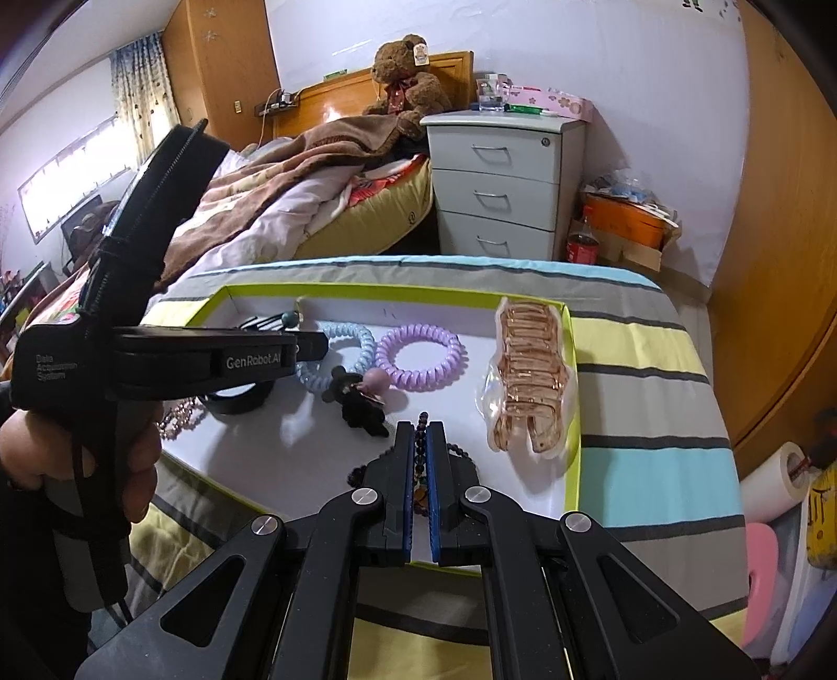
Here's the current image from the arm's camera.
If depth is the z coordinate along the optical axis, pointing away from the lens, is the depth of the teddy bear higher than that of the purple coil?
yes
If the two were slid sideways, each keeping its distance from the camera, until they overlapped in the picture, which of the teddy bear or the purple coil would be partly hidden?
the teddy bear
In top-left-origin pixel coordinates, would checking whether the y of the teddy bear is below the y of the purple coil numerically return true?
yes
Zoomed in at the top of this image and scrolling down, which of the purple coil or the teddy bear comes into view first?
the teddy bear
